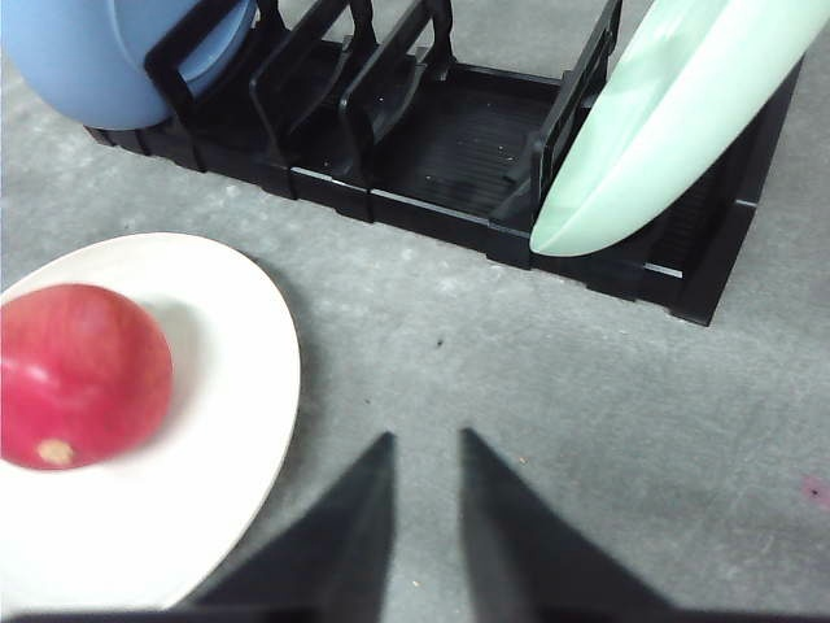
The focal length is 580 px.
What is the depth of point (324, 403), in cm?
27.3
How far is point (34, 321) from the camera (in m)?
0.22
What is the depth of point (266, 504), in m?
0.25
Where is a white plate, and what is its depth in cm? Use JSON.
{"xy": [125, 532], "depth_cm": 25.4}
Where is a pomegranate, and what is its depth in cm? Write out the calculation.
Pixel: (84, 356)
Edges: (86, 286), (86, 464)
Apparent span = 464 - 286 = 178 px
Real span ≈ 7.1 cm
Distance from the camera = focal length × real span / apparent span = 580 × 7.1 / 178 = 23.1 cm
